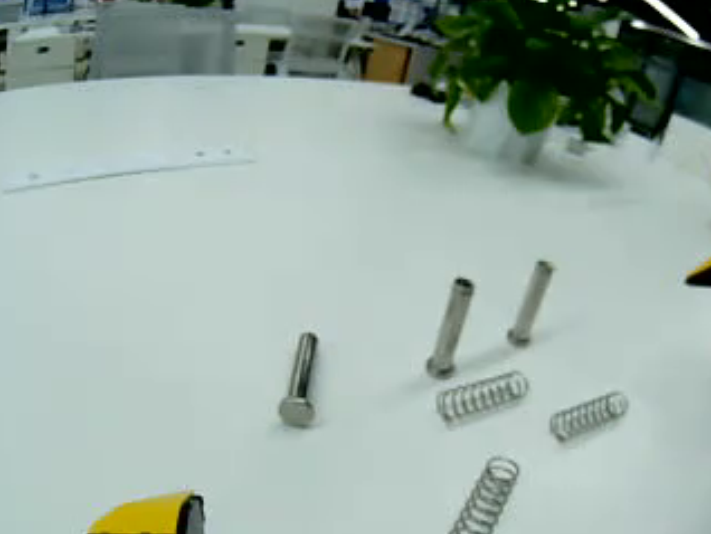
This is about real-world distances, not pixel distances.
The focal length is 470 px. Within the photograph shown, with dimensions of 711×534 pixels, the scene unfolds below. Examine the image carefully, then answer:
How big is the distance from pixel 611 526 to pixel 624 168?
96.5 cm

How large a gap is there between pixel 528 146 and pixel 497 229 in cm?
32.4

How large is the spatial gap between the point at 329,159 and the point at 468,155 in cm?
25.7

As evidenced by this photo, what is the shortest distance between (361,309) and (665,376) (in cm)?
22.4

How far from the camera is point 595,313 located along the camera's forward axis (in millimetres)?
348

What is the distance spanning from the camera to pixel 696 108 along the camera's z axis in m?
4.298

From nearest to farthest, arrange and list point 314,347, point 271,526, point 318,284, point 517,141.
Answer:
point 271,526 < point 314,347 < point 318,284 < point 517,141

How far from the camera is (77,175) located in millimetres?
436

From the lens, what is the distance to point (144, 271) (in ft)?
1.025

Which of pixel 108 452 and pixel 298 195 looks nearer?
pixel 108 452

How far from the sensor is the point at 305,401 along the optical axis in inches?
8.48

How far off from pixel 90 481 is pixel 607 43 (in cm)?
73.9

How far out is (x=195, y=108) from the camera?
2.384 feet

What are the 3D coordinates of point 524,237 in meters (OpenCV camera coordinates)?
(0.171, -0.030, 0.464)

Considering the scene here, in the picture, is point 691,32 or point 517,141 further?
point 691,32

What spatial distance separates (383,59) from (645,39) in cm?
355.5

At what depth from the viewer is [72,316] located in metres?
0.257

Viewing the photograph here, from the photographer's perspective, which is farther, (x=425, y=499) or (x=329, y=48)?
(x=329, y=48)

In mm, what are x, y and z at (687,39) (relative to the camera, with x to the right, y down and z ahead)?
(4023, -3021, 4452)

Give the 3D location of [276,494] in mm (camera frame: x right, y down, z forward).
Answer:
(-38, 95, 184)

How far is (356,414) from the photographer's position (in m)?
0.231

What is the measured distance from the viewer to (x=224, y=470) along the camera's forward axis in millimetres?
191

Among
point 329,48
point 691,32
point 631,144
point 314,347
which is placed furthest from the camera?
point 691,32
